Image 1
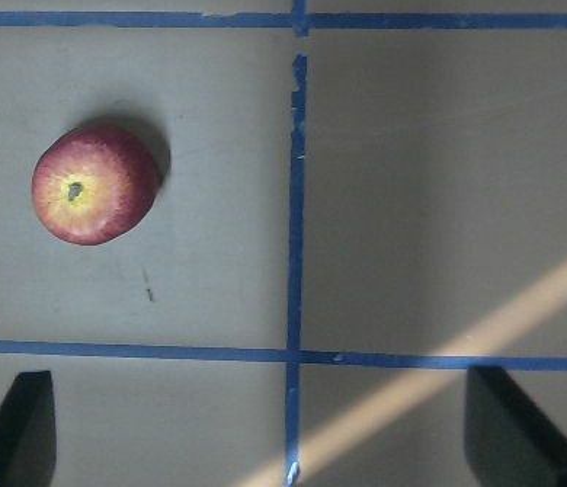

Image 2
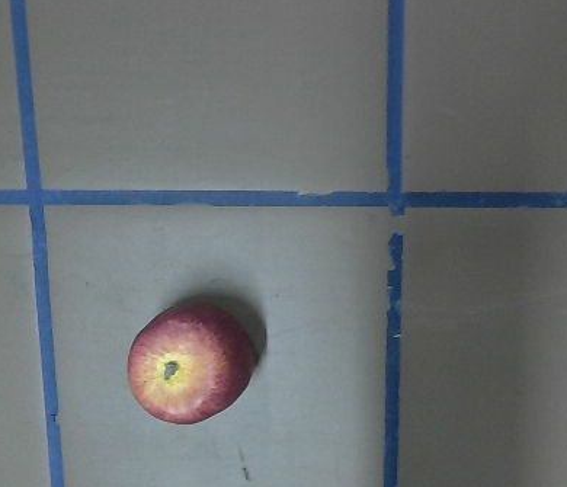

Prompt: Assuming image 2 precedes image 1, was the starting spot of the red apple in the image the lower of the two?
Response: yes

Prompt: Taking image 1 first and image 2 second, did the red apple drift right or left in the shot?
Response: right

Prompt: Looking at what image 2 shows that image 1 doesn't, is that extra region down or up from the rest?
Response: up

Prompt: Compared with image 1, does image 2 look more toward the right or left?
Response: left

